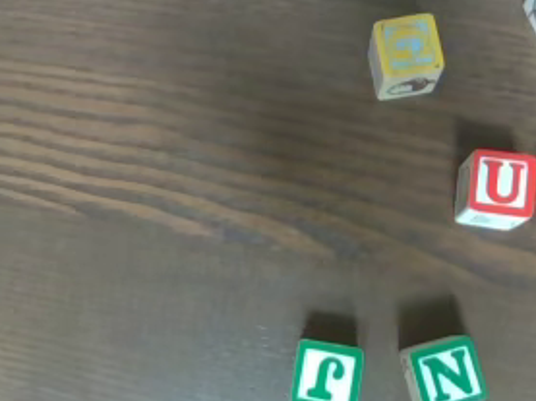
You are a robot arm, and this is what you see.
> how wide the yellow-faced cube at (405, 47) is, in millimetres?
roughly 35mm
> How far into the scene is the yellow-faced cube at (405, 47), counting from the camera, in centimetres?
I'd estimate 31.1cm.
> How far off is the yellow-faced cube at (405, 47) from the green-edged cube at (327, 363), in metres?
Around 0.159m.
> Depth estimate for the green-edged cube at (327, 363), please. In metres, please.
It's 0.287m away.
